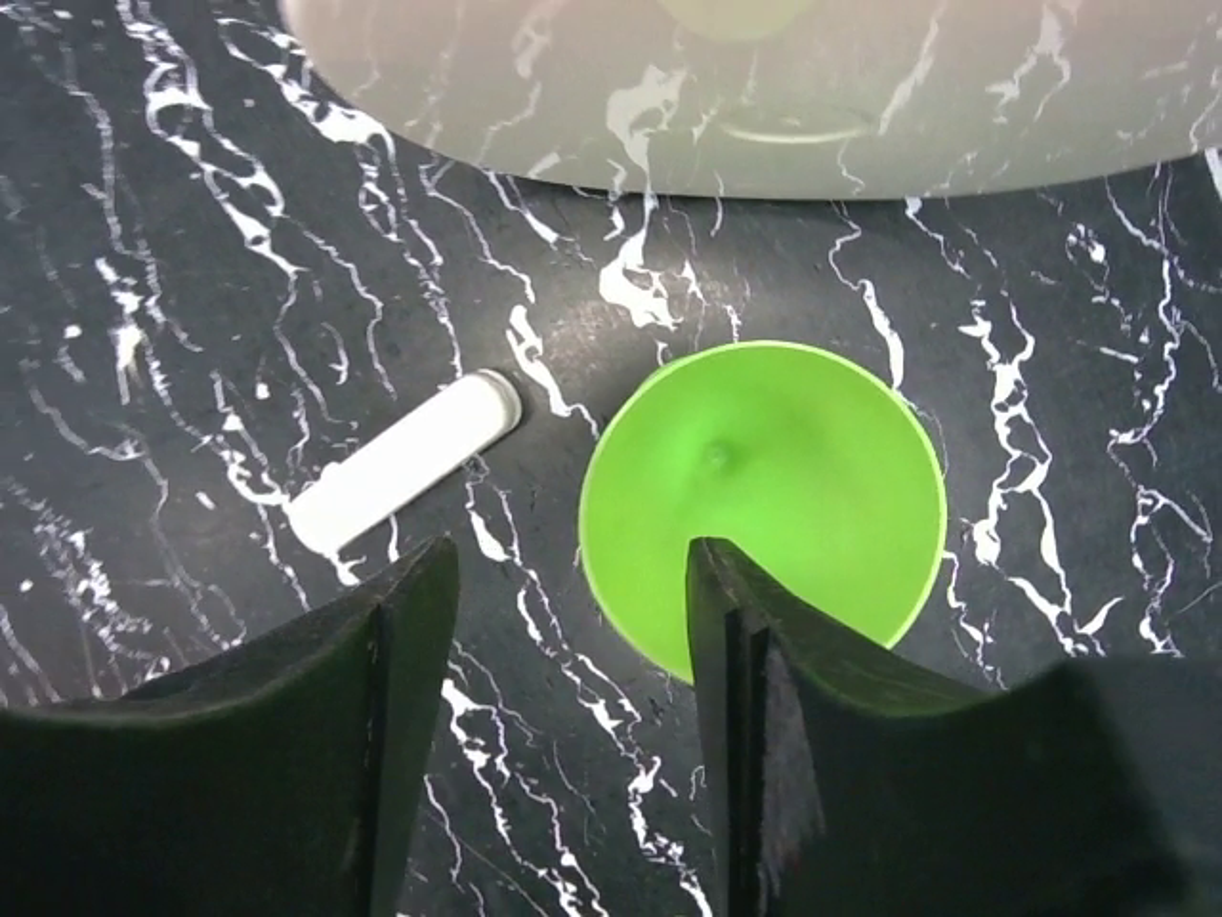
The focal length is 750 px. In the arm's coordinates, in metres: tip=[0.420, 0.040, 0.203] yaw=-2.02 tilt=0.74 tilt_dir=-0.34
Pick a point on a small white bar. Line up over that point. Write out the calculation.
Small white bar: pixel (358, 491)
Spot straight below the gripper: (621, 444)
Error right in the image ≈ -0.104 m
Error up in the image ≈ -0.016 m
Image right, in the arm's axes = (cos(yaw), sin(yaw)) = (cos(-2.02), sin(-2.02)) = (-0.434, -0.901)
Image up, in the arm's axes = (-sin(yaw), cos(yaw)) = (0.901, -0.434)
Move = error right · image right + error up · image up = -0.104 · (-0.434, -0.901) + (-0.016) · (0.901, -0.434) = (0.031, 0.101) m
New position = tip + move = (0.420, 0.040) + (0.031, 0.101) = (0.451, 0.141) m
Length of the move = √(0.031² + 0.101²) = 0.106 m
Lined up already (within 0.02 m)? 0.106 ≥ 0.02, so no
